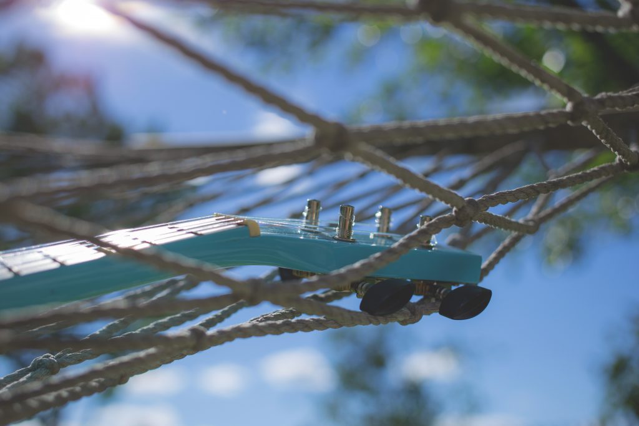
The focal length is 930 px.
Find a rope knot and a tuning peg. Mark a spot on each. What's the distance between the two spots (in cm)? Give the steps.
Rope knot: pixel (331, 137), depth ≈ 37.5 cm
Tuning peg: pixel (387, 296), depth ≈ 43.7 cm
Offset across the image ≈ 7.5 cm
Depth offset = 43.7 − 37.5 = 6.2 cm
Total distance = √(offset across the image² + depth offset²) = √(7.5² + 6.2²) = 9.7 cm
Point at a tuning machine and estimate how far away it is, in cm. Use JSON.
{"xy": [457, 299], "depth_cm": 45.8}
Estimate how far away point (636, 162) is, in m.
0.502
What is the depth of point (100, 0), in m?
0.364
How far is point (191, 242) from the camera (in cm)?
44.5
